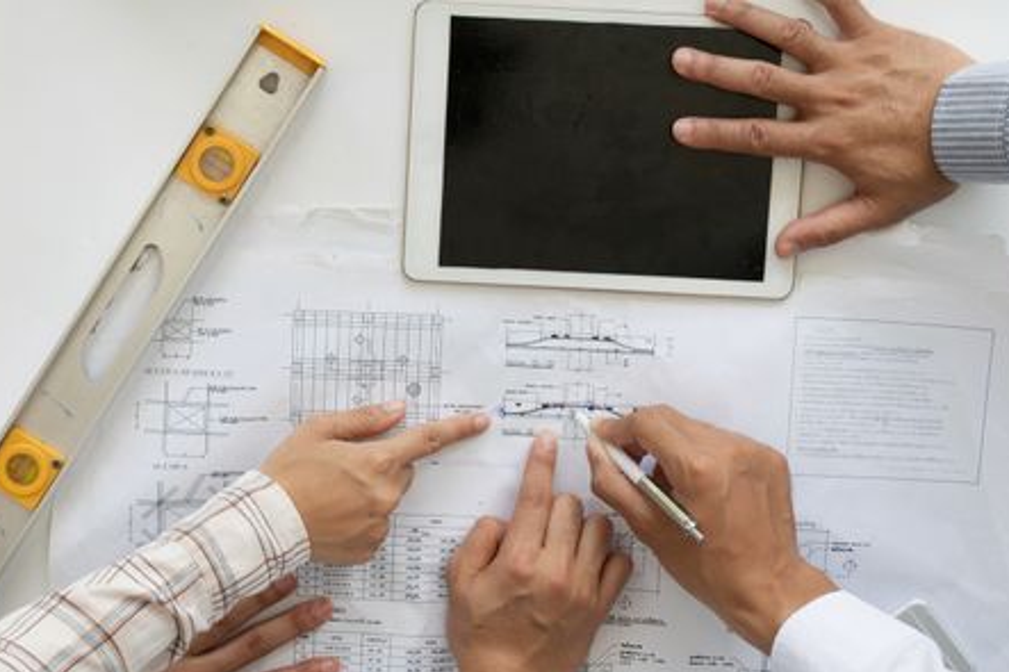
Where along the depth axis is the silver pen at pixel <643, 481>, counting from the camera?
0.952 meters
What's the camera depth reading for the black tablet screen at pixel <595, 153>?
0.980 meters
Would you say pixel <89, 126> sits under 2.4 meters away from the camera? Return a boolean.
true
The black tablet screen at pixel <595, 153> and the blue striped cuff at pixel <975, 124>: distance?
0.222 meters
